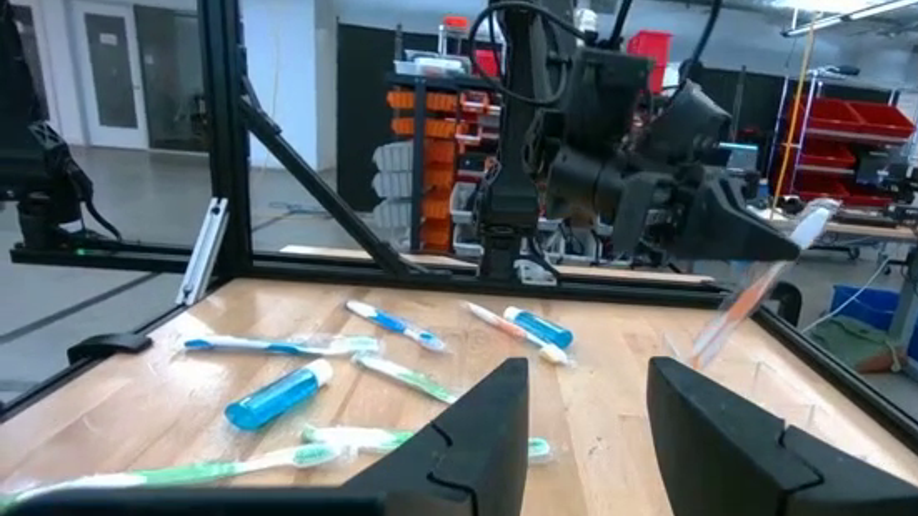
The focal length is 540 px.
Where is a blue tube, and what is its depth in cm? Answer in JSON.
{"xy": [260, 406], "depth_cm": 41.1}
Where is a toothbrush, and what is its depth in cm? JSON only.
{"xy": [397, 325], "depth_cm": 61.4}
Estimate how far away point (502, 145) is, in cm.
69.8
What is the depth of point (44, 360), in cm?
207.0
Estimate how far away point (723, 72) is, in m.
4.938
